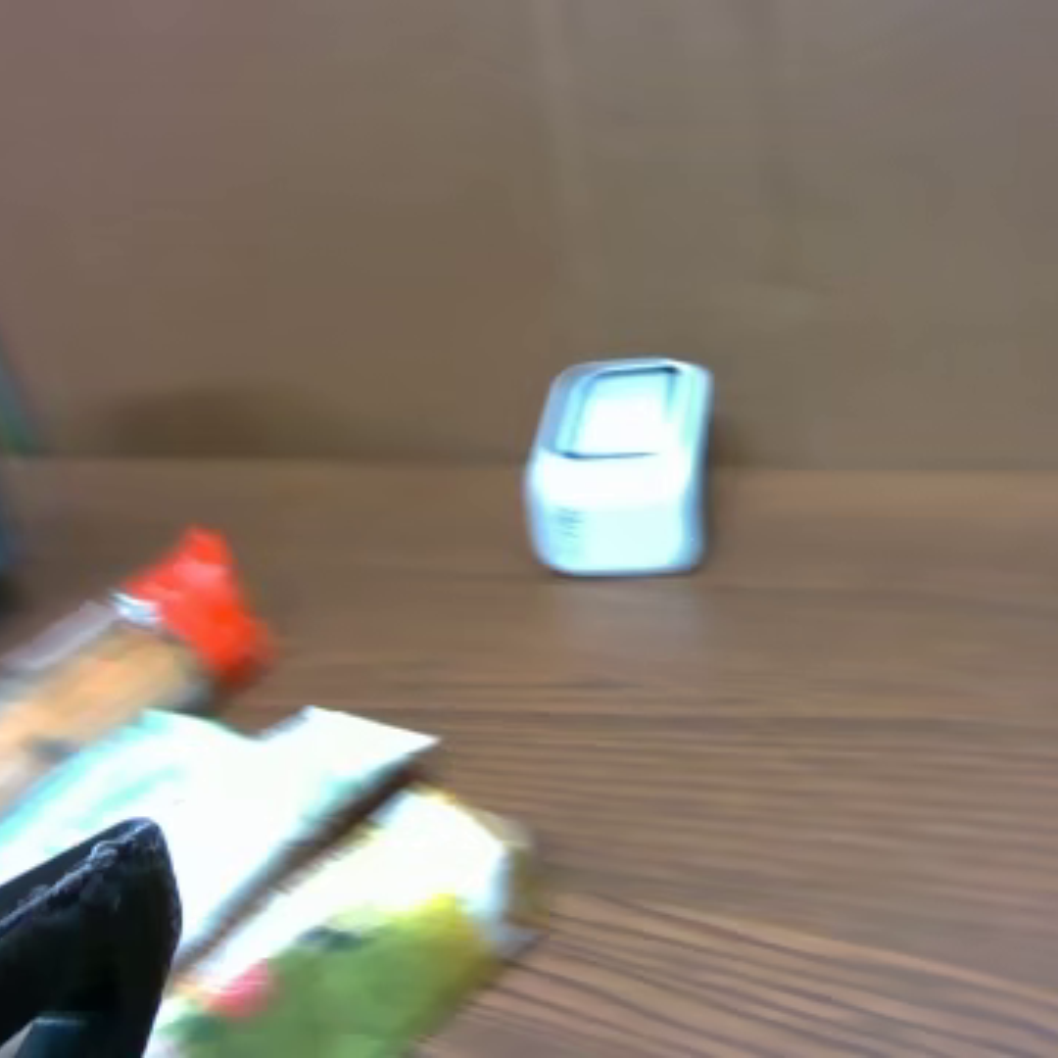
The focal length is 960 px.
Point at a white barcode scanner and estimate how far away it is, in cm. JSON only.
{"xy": [615, 468], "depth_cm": 53.6}
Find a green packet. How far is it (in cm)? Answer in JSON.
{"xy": [392, 927], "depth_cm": 29.2}
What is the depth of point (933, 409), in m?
0.611
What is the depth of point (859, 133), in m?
0.555
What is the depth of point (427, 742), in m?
0.401
